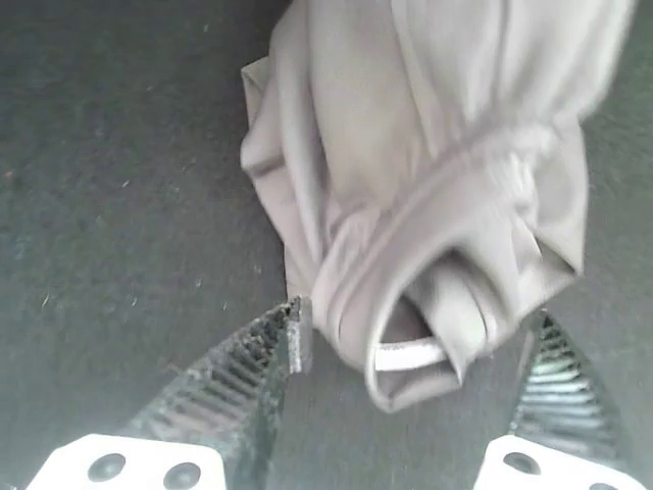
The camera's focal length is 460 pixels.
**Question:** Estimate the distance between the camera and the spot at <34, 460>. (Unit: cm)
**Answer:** Roughly 22.5cm

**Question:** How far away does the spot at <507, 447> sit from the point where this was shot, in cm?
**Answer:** Roughly 8.3cm

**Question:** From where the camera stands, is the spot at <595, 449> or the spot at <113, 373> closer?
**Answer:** The spot at <595, 449>

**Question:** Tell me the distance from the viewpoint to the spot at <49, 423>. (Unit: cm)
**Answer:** Roughly 22.1cm

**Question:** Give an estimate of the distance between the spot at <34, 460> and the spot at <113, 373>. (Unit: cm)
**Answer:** Roughly 6.4cm

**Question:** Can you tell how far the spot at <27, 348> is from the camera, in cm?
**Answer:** Roughly 21.4cm

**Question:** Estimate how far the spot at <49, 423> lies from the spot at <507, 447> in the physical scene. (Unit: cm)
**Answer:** Roughly 21.9cm

